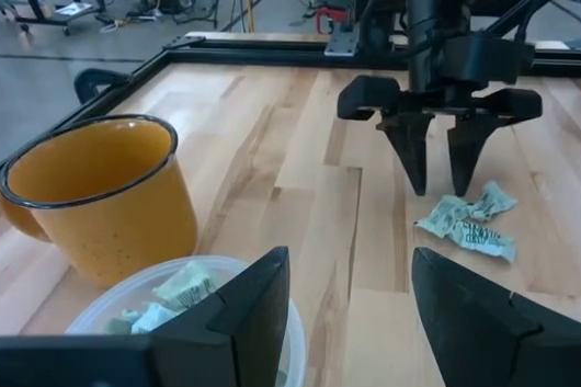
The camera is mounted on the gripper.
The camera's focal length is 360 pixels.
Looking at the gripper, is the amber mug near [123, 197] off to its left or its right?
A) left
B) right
A
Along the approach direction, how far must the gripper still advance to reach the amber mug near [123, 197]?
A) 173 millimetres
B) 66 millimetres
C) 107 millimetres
C
